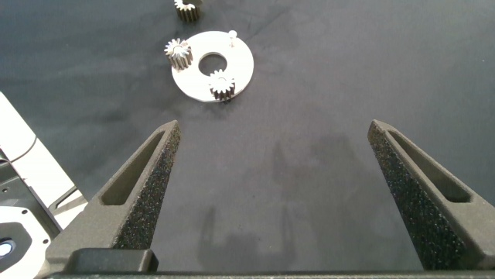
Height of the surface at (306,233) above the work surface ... 0.000 m.
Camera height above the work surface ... 0.369 m.
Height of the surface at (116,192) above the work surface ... 0.284 m.
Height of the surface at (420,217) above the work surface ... 0.281 m.
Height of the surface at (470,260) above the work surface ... 0.298 m.
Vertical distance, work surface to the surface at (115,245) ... 0.296 m.
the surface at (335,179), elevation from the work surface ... 0.000 m.
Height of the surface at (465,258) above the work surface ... 0.296 m.
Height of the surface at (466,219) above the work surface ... 0.296 m.
